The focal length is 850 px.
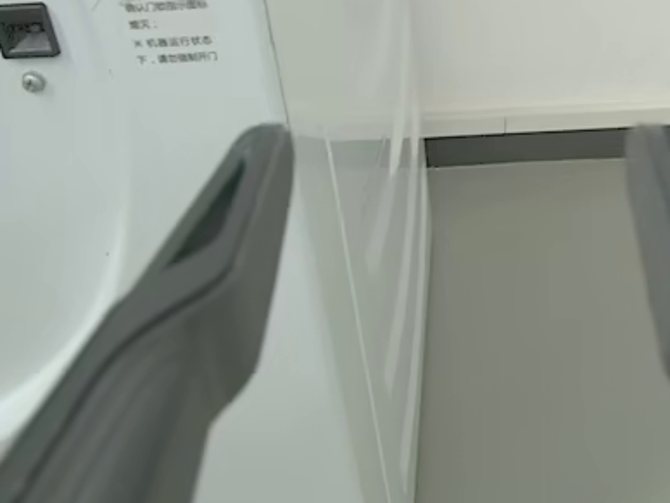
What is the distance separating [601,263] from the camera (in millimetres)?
894

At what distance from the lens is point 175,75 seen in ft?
1.05

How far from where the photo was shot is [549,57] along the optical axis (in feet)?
3.14

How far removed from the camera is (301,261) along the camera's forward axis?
0.37 meters

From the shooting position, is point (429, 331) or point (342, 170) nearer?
point (342, 170)

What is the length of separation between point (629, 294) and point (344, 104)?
1.681 ft

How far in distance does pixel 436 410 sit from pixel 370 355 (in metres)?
0.30

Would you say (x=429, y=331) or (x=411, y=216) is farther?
(x=429, y=331)

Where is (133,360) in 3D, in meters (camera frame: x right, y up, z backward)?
(-0.018, -0.009, -0.083)

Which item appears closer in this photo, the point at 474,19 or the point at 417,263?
the point at 417,263

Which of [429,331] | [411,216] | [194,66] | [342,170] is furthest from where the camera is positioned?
[429,331]

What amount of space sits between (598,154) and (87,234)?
30.33 inches

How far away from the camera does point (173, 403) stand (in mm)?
82

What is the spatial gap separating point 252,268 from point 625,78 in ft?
3.11

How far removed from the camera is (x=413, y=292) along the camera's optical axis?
762 mm

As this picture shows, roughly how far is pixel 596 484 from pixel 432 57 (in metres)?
0.51

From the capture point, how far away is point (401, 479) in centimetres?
62.4

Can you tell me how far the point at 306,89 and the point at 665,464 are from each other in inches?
20.10

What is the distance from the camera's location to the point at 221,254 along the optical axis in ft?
0.30

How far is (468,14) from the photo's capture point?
0.94m

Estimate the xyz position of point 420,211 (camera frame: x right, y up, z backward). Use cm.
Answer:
(8.6, 4.2, -87.0)

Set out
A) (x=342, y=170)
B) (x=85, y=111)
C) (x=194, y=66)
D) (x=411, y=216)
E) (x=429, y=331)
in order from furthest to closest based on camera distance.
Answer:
(x=429, y=331) → (x=411, y=216) → (x=342, y=170) → (x=85, y=111) → (x=194, y=66)

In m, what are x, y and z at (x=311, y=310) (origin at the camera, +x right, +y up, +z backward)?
(-0.010, -0.024, -0.390)
